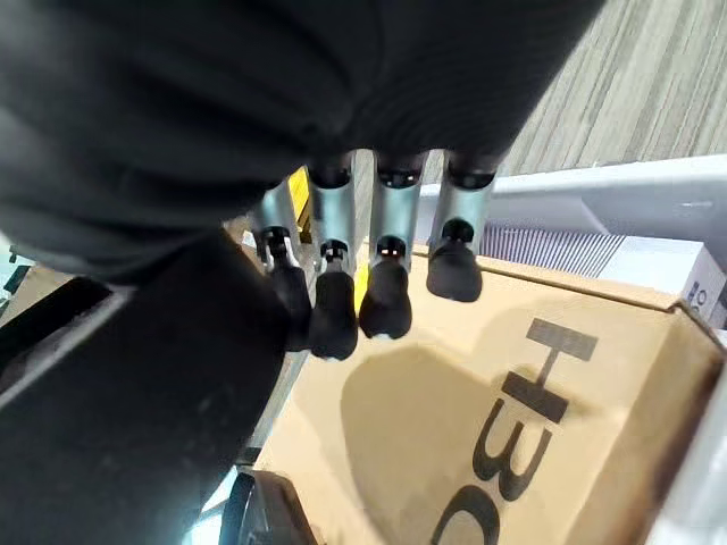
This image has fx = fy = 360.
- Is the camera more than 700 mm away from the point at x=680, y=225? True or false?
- False.
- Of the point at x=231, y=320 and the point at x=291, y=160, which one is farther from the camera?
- The point at x=231, y=320.
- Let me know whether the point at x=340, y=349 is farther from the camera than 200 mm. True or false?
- False.
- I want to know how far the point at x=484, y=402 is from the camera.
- 262 mm.
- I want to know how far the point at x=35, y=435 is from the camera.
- 74 mm.
